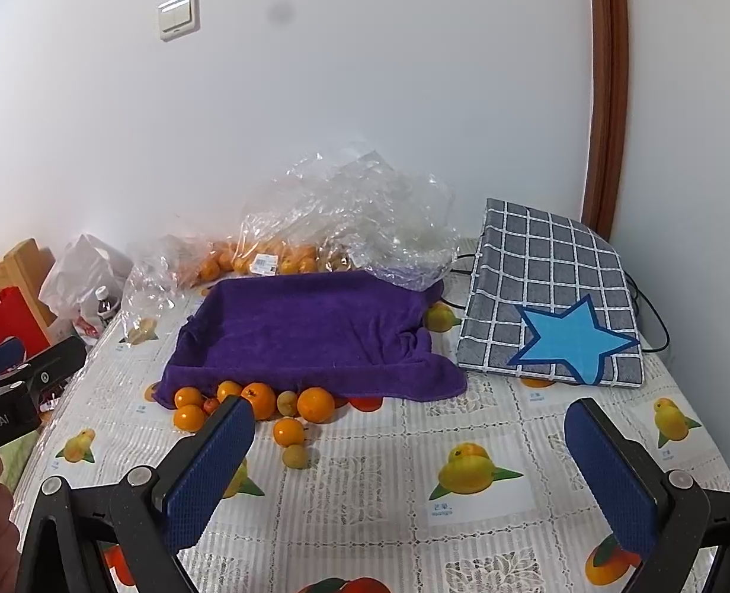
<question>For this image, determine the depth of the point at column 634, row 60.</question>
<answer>Maybe 410 mm.</answer>
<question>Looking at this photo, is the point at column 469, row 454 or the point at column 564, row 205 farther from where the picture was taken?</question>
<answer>Looks like the point at column 564, row 205.</answer>
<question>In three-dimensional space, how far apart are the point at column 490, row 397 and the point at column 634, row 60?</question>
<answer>Best guess: 626 mm.</answer>
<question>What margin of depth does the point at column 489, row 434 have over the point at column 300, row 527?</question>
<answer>Something like 61 mm.</answer>
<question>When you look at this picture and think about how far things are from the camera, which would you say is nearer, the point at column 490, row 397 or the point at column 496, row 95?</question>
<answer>The point at column 490, row 397 is nearer the lens.</answer>
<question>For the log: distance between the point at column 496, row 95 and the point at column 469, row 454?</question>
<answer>About 587 mm, straight-line.</answer>
